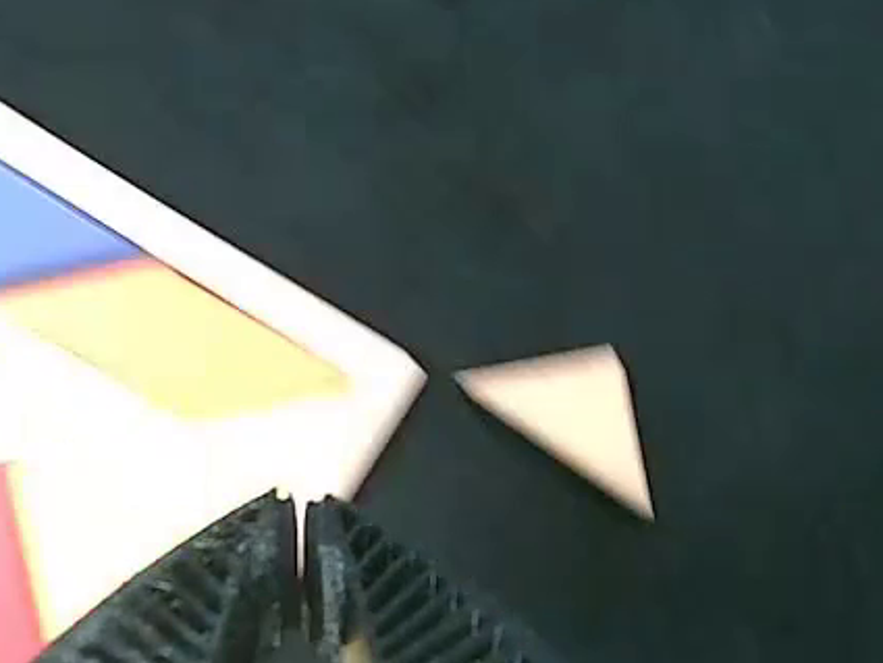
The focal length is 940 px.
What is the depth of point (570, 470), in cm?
20.9
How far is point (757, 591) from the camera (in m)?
0.211
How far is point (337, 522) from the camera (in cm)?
12.8
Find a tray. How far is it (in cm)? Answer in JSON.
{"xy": [154, 223], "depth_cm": 19.9}
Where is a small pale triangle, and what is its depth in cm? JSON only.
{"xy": [570, 416], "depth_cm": 20.6}
